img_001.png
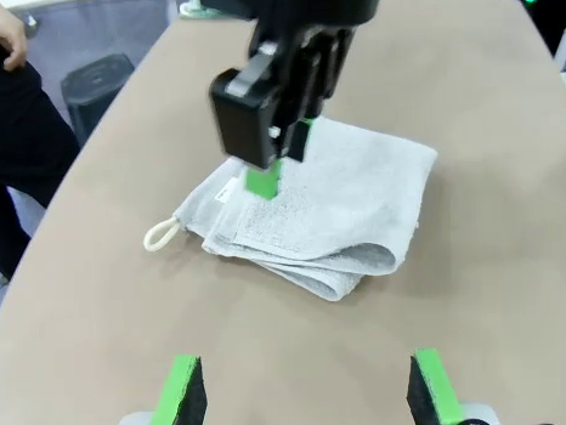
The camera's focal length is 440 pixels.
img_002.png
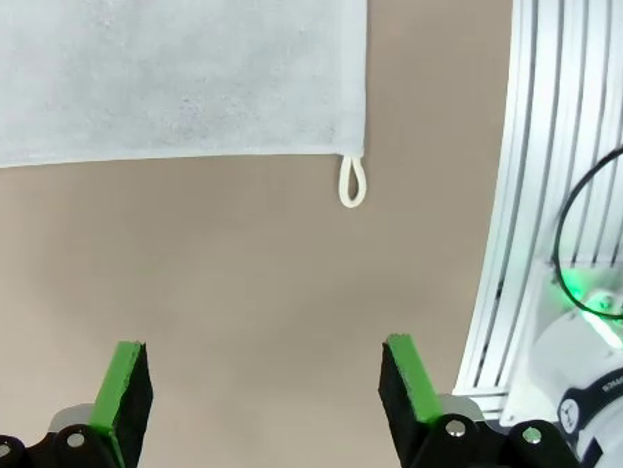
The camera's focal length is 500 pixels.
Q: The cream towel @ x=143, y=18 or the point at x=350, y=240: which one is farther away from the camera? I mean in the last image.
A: the point at x=350, y=240
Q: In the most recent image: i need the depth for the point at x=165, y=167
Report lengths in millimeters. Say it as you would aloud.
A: three hundred forty-three millimetres
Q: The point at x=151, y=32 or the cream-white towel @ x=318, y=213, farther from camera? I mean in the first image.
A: the point at x=151, y=32
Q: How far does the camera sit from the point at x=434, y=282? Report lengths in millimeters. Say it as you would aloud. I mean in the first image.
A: three hundred forty-three millimetres
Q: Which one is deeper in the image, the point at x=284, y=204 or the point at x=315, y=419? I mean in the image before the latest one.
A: the point at x=284, y=204
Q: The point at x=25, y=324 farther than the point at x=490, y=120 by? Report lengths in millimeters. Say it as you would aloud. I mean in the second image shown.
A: seventy-seven millimetres
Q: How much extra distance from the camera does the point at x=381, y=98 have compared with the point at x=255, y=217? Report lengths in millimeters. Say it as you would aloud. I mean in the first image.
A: one hundred six millimetres
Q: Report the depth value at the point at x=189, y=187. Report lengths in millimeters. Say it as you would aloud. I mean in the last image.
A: three hundred forty-nine millimetres
